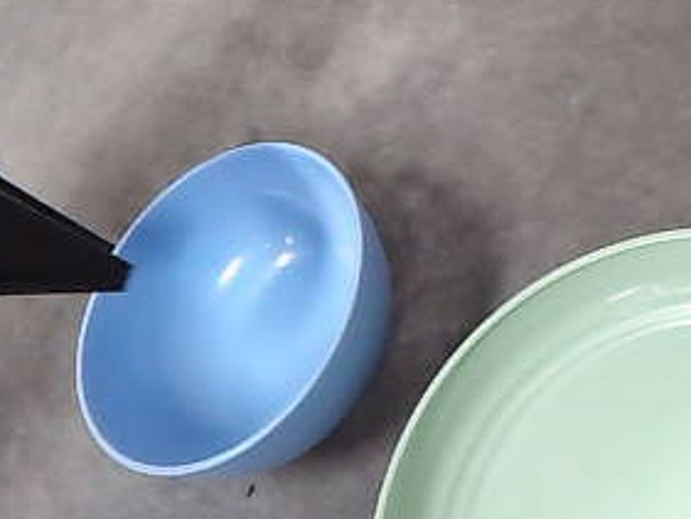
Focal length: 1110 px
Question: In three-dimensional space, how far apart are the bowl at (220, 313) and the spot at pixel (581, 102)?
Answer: 17.5 centimeters.

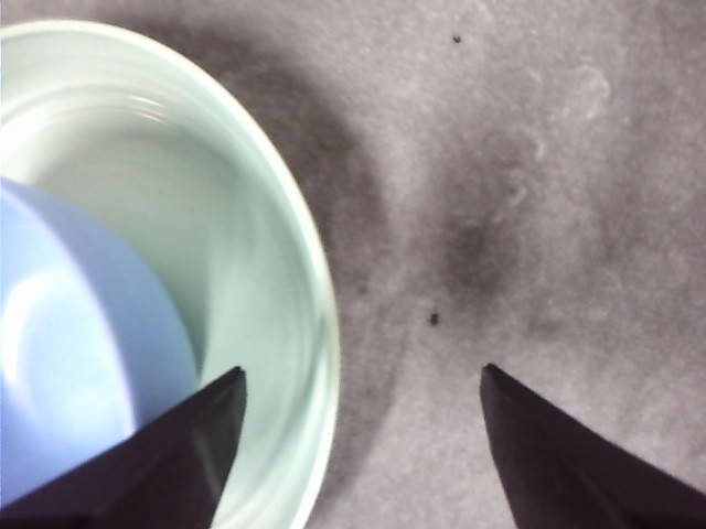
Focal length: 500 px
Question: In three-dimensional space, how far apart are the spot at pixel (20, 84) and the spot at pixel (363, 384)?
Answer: 15.1 centimeters.

